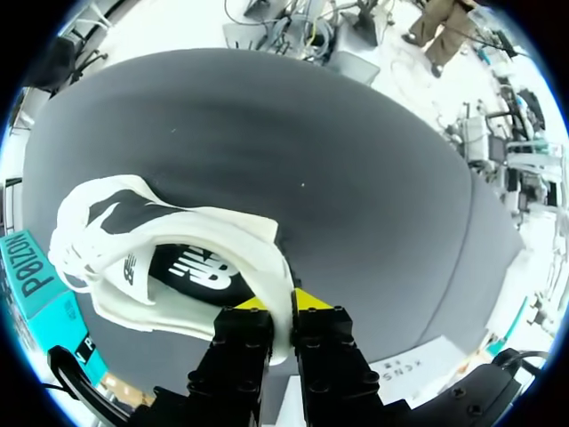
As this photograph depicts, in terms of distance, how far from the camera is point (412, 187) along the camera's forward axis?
0.623 ft

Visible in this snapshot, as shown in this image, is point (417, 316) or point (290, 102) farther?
point (417, 316)

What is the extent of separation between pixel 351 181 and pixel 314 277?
0.354 feet

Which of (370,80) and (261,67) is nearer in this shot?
(261,67)

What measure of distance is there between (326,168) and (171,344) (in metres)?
0.31

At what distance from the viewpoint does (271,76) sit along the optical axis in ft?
0.51

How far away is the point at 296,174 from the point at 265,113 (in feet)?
0.23

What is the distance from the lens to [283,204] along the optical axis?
0.18 metres

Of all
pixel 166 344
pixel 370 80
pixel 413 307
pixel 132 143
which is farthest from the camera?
pixel 370 80

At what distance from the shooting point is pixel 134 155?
5.90 inches

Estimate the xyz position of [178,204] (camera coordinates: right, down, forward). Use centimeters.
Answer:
(-10.5, -1.4, 16.4)

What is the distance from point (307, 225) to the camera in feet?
0.59

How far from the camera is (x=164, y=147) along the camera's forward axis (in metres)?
0.15

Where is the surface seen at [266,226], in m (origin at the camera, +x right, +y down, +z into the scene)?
(-0.017, 0.007, 0.173)

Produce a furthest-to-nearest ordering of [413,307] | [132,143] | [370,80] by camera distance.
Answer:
[370,80]
[413,307]
[132,143]

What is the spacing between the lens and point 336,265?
191 millimetres

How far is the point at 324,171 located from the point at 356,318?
0.19 m

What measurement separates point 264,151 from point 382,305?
23.9cm

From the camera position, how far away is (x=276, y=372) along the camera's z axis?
0.690 feet

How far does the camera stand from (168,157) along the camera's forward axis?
0.512 feet

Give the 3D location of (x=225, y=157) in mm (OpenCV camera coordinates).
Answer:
(-56, -58, 163)

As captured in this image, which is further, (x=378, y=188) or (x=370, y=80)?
(x=370, y=80)

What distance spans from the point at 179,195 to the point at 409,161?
0.855ft
